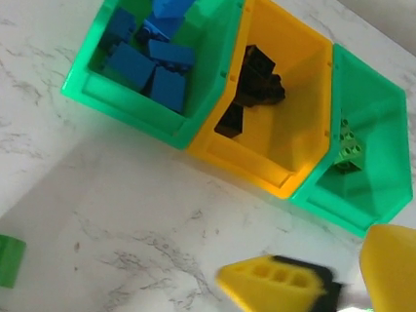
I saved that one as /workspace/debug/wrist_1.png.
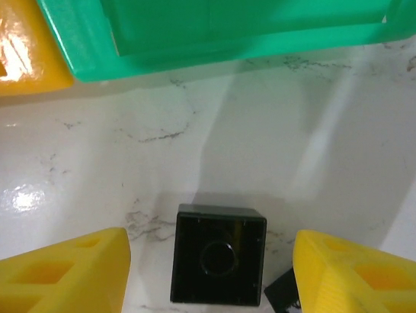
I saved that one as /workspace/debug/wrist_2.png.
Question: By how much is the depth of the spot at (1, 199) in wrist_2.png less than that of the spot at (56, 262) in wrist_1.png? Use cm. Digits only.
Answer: 16.7

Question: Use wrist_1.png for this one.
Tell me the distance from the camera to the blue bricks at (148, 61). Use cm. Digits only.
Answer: 34.5

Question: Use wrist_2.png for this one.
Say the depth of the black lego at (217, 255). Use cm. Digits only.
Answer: 10.6

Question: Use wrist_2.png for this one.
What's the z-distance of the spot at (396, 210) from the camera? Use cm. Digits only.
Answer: 13.3

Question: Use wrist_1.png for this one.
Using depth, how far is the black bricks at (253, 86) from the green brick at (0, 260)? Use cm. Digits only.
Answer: 28.5

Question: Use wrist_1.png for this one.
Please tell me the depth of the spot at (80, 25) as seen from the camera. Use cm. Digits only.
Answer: 35.5

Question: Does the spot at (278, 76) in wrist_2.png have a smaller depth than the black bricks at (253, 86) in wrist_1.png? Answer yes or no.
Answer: yes

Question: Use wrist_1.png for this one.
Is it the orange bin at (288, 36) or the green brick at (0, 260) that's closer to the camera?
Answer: green brick

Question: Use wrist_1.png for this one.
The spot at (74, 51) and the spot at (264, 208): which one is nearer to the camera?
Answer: spot at (74, 51)

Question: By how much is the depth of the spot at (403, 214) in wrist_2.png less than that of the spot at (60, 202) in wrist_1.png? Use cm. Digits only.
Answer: 16.8

